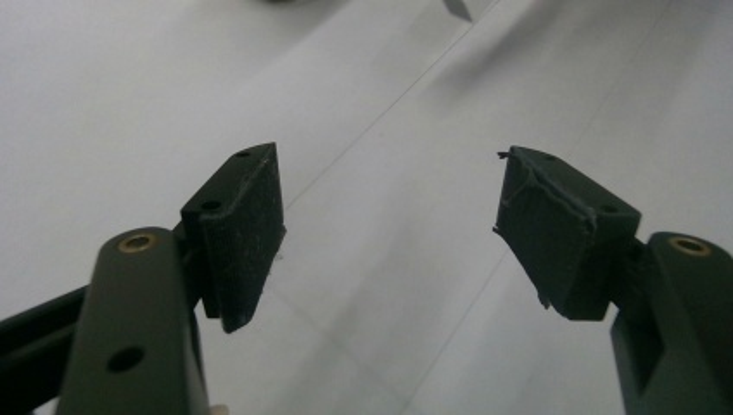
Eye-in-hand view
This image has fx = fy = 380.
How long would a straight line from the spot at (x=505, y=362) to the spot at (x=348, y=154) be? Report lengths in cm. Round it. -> 12 cm
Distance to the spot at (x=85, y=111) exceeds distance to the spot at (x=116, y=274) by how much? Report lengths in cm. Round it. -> 15 cm
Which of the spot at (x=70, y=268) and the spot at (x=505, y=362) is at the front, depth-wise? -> The spot at (x=505, y=362)
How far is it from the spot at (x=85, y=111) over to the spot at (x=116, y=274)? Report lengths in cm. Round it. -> 20 cm
